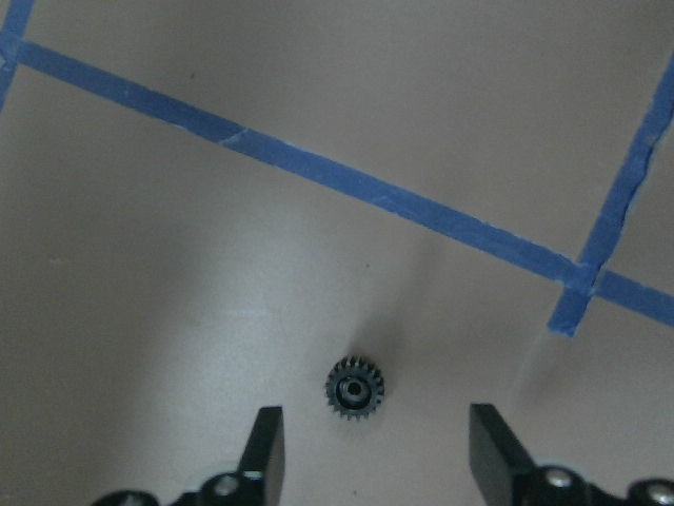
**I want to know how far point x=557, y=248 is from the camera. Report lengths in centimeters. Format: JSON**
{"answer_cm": 17.4}

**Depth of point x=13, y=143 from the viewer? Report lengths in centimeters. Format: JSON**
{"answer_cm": 19.8}

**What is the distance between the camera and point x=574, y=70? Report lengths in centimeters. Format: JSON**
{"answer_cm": 17.0}

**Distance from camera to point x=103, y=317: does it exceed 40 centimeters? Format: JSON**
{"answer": false}

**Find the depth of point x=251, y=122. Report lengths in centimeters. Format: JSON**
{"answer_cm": 18.5}

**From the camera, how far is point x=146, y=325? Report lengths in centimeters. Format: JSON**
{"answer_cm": 19.5}

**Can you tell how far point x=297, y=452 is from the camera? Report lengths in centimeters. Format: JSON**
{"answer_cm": 18.9}

